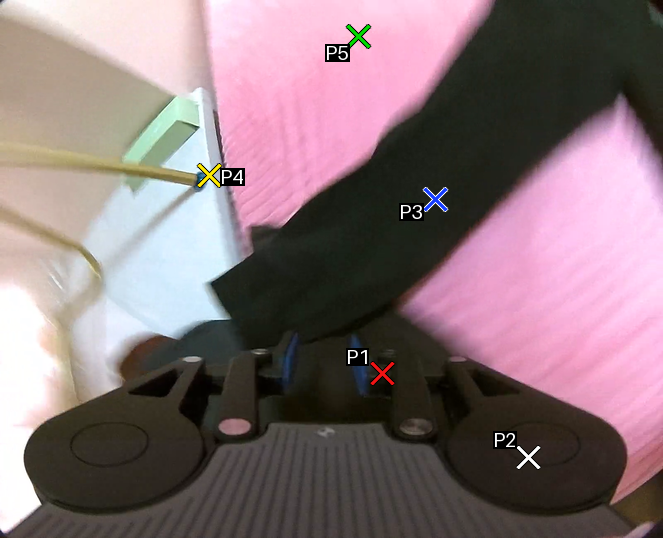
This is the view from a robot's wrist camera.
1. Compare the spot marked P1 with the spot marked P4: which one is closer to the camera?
the spot marked P1
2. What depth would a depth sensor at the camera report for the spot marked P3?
22.7 centimeters
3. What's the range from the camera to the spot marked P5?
30.6 centimeters
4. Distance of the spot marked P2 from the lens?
4.6 centimeters
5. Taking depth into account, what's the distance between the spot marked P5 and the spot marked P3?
25.6 centimeters
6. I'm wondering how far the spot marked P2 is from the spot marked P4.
43.1 centimeters
